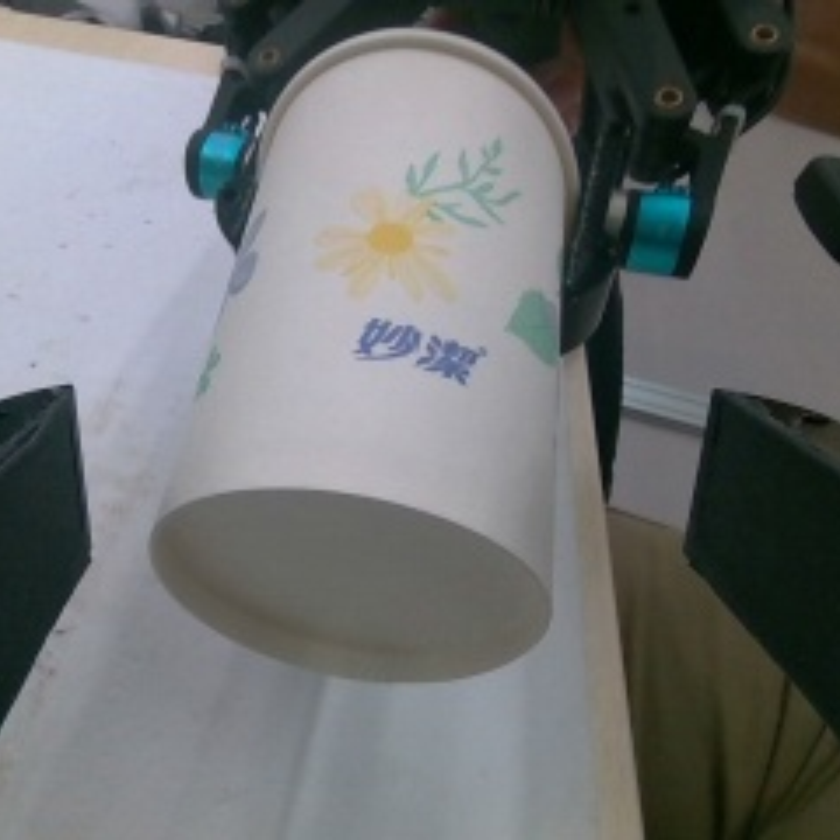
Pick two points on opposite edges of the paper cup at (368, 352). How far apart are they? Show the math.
Physical span ≈ 5.3 cm
Edge pixels: (213, 343), (556, 365)
Apparent span = √((556 − 213)² + (365 − 343)²) = 344 px
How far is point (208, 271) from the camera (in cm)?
33.6
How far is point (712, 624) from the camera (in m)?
0.33
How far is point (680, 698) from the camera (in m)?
0.31
